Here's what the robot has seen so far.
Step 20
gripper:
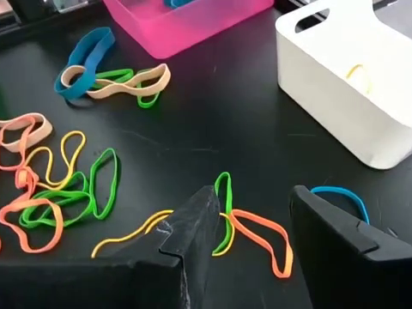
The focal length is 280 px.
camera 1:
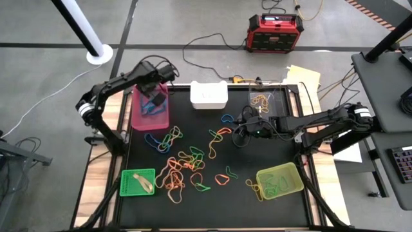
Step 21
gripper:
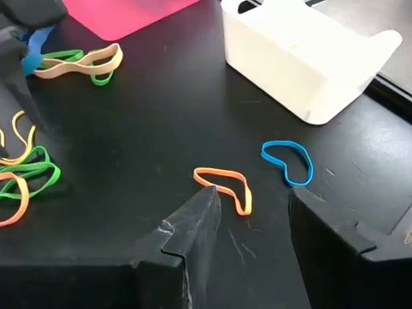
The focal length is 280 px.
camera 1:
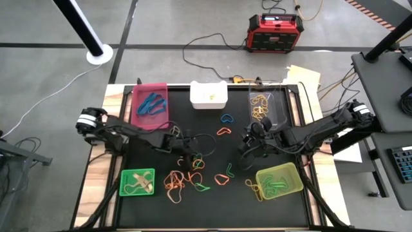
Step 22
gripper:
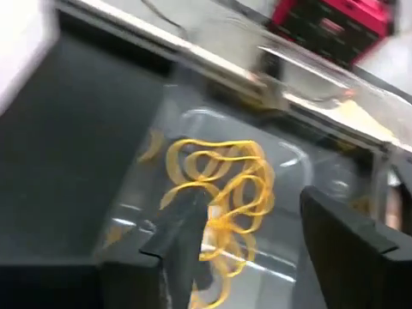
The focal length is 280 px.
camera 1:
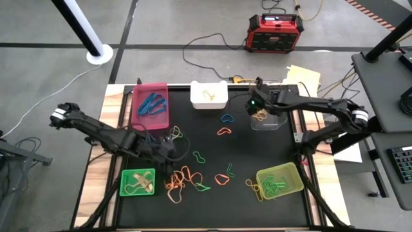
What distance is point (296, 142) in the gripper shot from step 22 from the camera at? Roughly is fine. 286 millimetres
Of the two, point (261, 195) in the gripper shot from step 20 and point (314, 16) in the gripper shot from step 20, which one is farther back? point (314, 16) in the gripper shot from step 20
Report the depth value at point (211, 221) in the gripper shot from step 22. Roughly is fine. 239 millimetres
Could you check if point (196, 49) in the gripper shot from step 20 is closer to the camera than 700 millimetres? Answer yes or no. yes
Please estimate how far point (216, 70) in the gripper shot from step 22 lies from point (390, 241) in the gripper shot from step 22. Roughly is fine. 240 millimetres
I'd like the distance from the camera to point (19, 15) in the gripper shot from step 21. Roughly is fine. 221 millimetres
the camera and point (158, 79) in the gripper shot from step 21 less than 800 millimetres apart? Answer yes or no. yes
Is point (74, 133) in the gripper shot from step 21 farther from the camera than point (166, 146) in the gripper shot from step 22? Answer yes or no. yes
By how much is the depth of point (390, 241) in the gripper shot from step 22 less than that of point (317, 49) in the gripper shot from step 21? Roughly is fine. 331 millimetres
